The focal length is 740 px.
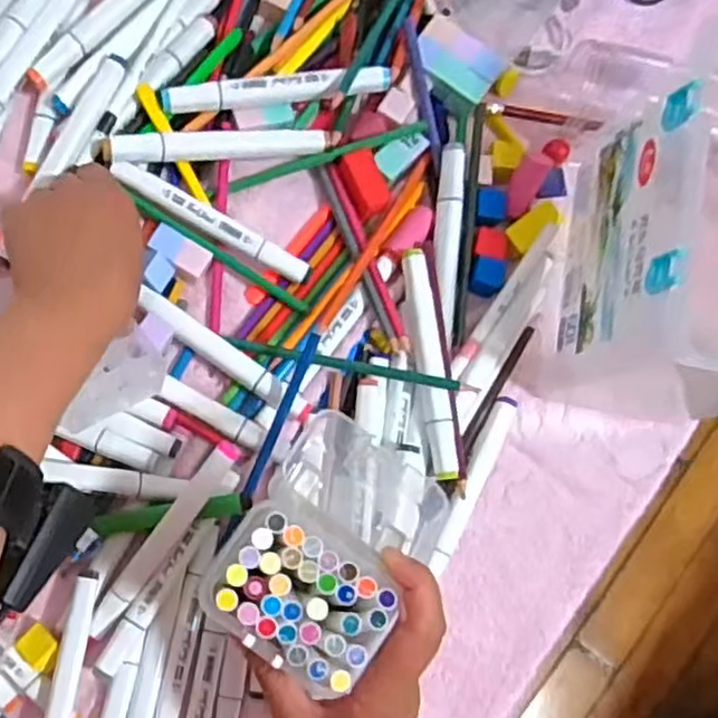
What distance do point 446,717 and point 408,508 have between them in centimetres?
14.2

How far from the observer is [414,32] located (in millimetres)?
564

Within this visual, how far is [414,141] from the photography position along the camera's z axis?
0.56 metres

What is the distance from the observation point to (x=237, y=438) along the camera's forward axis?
0.46 m

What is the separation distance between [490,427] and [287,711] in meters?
0.25

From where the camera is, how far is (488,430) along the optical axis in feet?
1.73

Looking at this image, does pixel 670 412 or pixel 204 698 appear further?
pixel 670 412

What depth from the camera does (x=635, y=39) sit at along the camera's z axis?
0.63 m

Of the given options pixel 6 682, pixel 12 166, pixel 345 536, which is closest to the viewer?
pixel 345 536

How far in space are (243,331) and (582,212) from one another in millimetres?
237

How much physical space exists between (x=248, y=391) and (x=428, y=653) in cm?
21.6

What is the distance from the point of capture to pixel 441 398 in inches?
19.89

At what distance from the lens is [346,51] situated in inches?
21.99

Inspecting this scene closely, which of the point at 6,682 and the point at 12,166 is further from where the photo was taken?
the point at 12,166

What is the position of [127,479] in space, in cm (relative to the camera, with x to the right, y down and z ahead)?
(-14.4, 7.4, 43.2)

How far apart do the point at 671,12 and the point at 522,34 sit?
0.12 meters

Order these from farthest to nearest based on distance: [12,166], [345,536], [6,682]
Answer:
1. [12,166]
2. [6,682]
3. [345,536]

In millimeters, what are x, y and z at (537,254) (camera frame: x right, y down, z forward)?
(114, -66, 556)

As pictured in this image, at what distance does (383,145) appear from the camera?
0.55 m

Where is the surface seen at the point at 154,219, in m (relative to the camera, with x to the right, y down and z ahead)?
(-0.140, -0.091, 0.495)

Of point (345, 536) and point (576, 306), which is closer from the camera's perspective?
point (345, 536)

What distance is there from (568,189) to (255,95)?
0.23 metres

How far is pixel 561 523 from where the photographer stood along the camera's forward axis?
53.8cm
